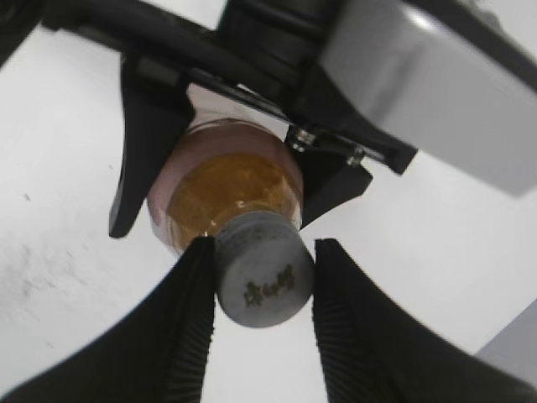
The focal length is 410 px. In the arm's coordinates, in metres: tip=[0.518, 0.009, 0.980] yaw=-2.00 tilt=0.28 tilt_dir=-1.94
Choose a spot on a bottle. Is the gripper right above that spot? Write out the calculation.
Bottle: at (228, 185)
Going straight down, the gripper lands at: (266, 272)
Gap right in the picture ≈ -0.006 m
Gap up in the picture ≈ 0.020 m
Picture right, in the arm's axes = (cos(yaw), sin(yaw)) = (cos(-2.00), sin(-2.00)) = (-0.416, -0.909)
Picture up, in the arm's axes = (-sin(yaw), cos(yaw)) = (0.909, -0.416)
Move = gap right × picture right + gap up × picture up = -0.006 × (-0.416, -0.909) + 0.020 × (0.909, -0.416) = (0.021, -0.003) m
New position = tip + move = (0.518, 0.009) + (0.021, -0.003) = (0.539, 0.006) m
Distance to move = √(0.021² + (-0.003)²) = 0.021 m
Lined up (within 0.02 m)? 0.021 ≥ 0.02, so no
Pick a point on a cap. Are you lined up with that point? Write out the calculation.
Cap: at (265, 270)
Going straight down, the gripper lands at: (266, 272)
Gap right in the picture ≈ -0.004 m
Gap up in the picture ≈ 0.010 m
Picture right, in the arm's axes = (cos(yaw), sin(yaw)) = (cos(-2.00), sin(-2.00)) = (-0.416, -0.909)
Picture up, in the arm's axes = (-sin(yaw), cos(yaw)) = (0.909, -0.416)
Move = gap right × picture right + gap up × picture up = -0.004 × (-0.416, -0.909) + 0.010 × (0.909, -0.416) = (0.011, -0.001) m
New position = tip + move = (0.518, 0.009) + (0.011, -0.001) = (0.529, 0.008) m
Distance to move = √(0.011² + (-0.001)²) = 0.011 m
Lined up (within 0.02 m)? 0.011 < 0.02, so yes
